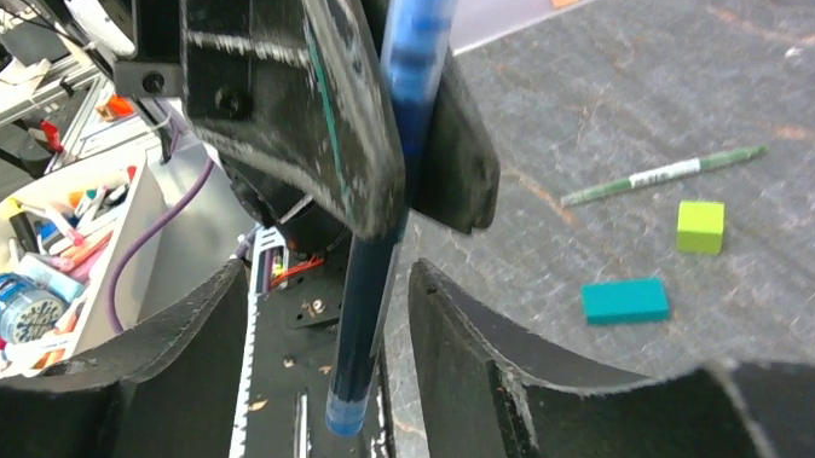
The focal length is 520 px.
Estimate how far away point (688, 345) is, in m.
0.32
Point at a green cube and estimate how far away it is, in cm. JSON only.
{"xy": [700, 214], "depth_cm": 34.8}
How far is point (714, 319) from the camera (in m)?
0.33
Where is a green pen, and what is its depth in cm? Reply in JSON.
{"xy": [700, 164], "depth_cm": 39.2}
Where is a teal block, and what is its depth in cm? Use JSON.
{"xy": [625, 301], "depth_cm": 34.4}
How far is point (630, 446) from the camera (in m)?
0.04
